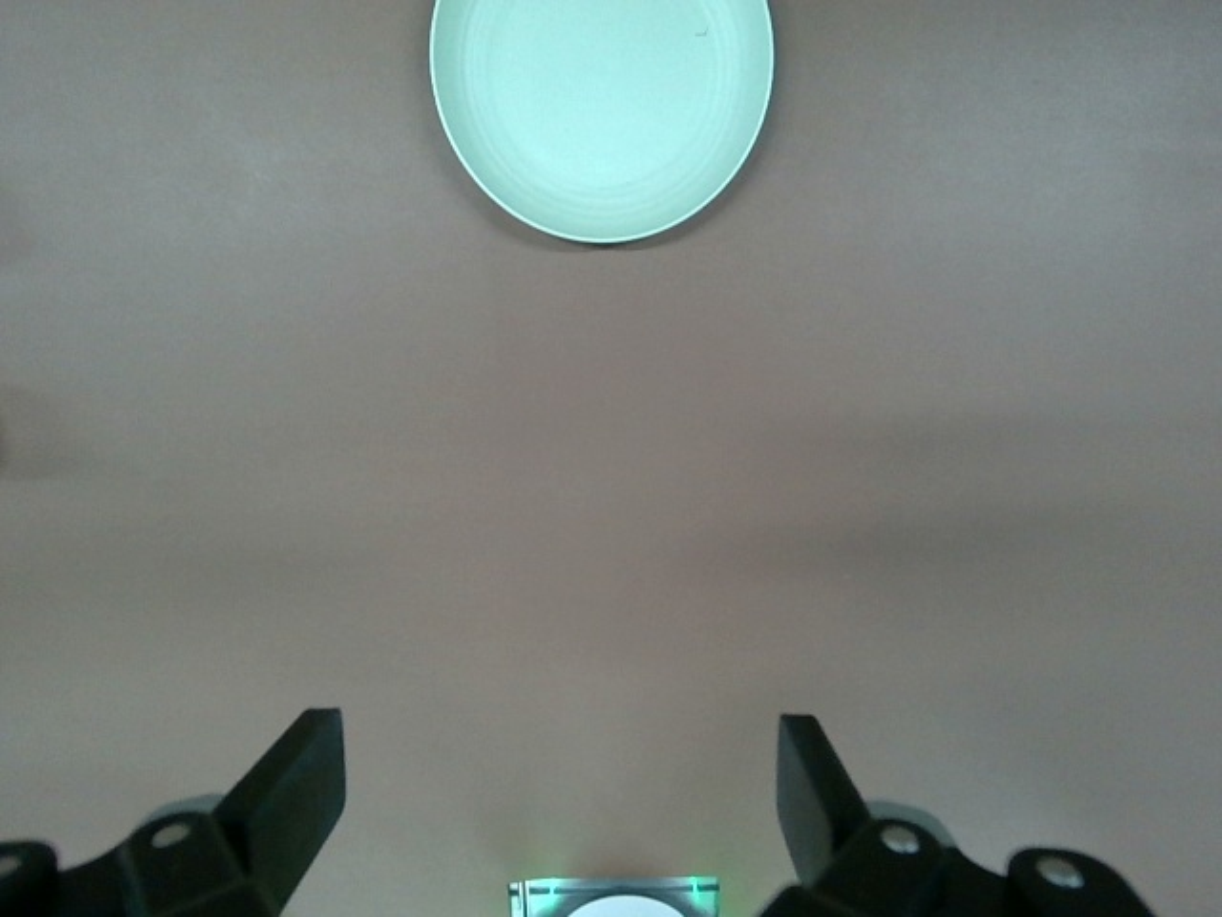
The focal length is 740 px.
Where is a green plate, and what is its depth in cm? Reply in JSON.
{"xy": [602, 117], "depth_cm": 51.0}
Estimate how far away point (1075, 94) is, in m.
0.51
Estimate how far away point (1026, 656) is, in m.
0.62
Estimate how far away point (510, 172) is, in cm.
51.1
